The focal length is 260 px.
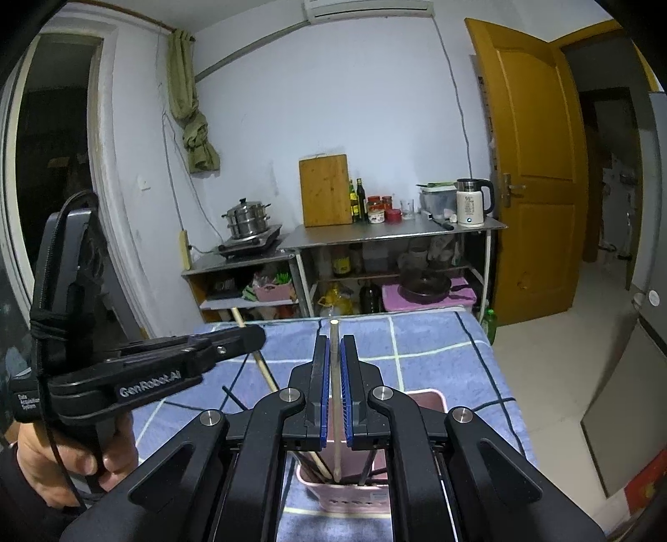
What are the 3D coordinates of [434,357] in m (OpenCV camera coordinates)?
(0.198, 0.147, 0.452)

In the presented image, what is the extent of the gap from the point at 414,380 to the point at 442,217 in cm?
115.8

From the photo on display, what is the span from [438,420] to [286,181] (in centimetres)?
168.6

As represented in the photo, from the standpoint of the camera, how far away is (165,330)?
1235 millimetres

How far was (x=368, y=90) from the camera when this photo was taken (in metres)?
1.258

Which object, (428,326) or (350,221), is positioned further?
(350,221)

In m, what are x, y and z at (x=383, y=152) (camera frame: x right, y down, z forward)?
(0.321, -0.788, 1.424)

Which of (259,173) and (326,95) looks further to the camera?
(259,173)

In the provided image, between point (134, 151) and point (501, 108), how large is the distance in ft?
6.455

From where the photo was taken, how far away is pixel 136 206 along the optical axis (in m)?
1.012

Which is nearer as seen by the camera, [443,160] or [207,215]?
[443,160]

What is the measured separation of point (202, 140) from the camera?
1.392 metres

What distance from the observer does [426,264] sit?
4.941ft

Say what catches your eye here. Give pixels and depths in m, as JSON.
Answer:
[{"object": "orange-brown wooden door", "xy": [530, 167], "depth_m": 0.997}, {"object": "white electric kettle", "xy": [471, 202], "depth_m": 1.060}, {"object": "steel-topped kitchen shelf", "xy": [396, 234], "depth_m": 1.199}, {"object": "wooden cutting board", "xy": [325, 196], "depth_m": 1.526}, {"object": "pink basket", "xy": [430, 396], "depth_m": 0.236}]

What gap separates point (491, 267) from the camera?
4.357 ft

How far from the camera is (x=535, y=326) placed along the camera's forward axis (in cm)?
132.0

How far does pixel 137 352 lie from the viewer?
134 millimetres

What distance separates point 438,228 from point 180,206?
4.913ft
